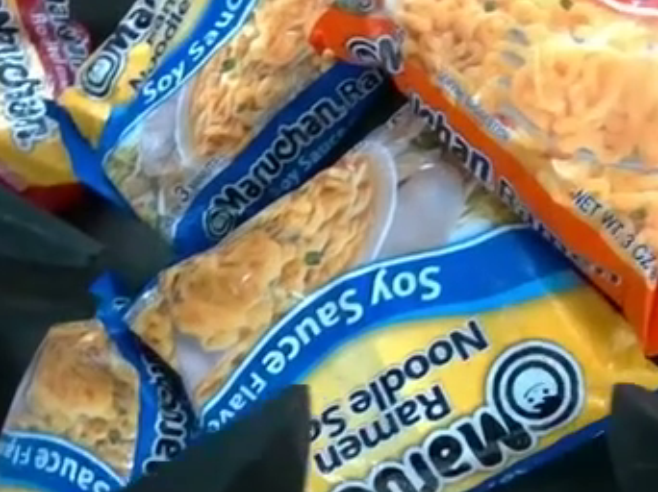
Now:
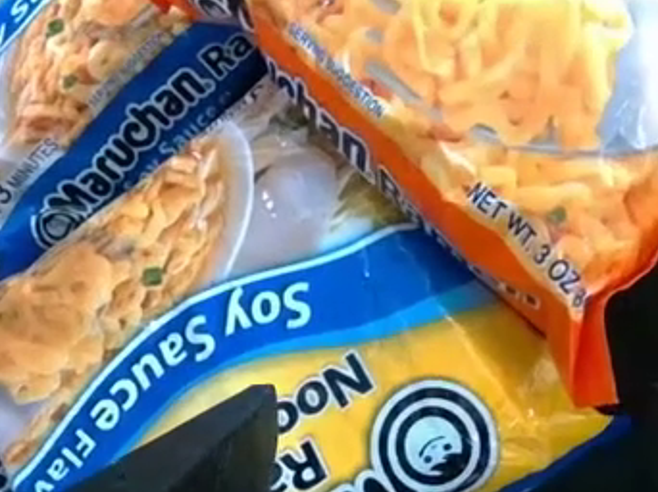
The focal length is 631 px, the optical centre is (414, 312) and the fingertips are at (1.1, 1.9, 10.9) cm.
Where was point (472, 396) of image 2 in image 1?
[566, 354]
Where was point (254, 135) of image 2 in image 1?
[397, 153]
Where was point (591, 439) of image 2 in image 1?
[656, 390]
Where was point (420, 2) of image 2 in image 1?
[540, 60]
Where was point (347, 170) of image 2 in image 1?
[472, 181]
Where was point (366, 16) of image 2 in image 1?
[499, 68]
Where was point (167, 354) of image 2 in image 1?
[323, 317]
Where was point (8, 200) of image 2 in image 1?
[187, 199]
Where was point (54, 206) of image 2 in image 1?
[218, 205]
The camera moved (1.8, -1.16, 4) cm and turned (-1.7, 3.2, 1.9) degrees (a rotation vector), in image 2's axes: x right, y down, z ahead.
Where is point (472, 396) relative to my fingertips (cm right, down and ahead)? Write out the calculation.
Match in image 1: (566, 354)
Lens distortion: small
Without the rotation = (566, 354) rotated by (1.7, -3.2, -1.9) degrees = (530, 330)
Parallax in y = 330 - 396 = -66 px
Pixels from centre = 330 - 312 = 18 px
Depth = (focal length · move down - pixels from centre · move ahead) / parallax = (631 · (-1.16) - 18 · 4) / (-66) = (-731.96 - 72) / (-66) = -803.96 / (-66) = 12.2 cm
Right of the camera = (x - centre x) · depth / focal length = (472 - 414) · 12.2 / 631 = 1.1 cm
Down from the camera = (y - centre y) · depth / focal length = (396 - 312) · 12.2 / 631 = 1.6 cm
Offset = (right, down, depth) - fingertips = (1.1, 1.6, 12.2) - (1.1, 1.9, 10.9) = (0.0, -0.3, 1.3) cm
Would closing now pinch that exact spot? maybe
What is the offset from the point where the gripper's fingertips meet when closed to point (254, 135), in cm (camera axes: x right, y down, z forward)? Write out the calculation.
Match in image 1: (397, 153)
Lens distortion: small
Without the rotation = (397, 153) rotated by (1.7, -3.2, -1.9) degrees = (356, 134)
Parallax in x = 356 - 254 = 102 px
Pixels from centre = 356 - 414 = -58 px
Depth = (focal length · move right - pixels from centre · move ahead) / parallax = (631 · 1.8 - (-58) · 4) / 102 = (1135.8 - (-232)) / 102 = 1367.8 / 102 = 13.4 cm
Right of the camera = (x - centre x) · depth / focal length = (254 - 414) · 13.4 / 631 = -3.4 cm
Down from the camera = (y - centre y) · depth / focal length = (135 - 312) · 13.4 / 631 = -3.8 cm
Offset = (right, down, depth) - fingertips = (-3.4, -3.8, 13.4) - (1.1, 1.9, 10.9) = (-4.5, -5.7, 2.5) cm
Would closing now pinch that exact spot? no
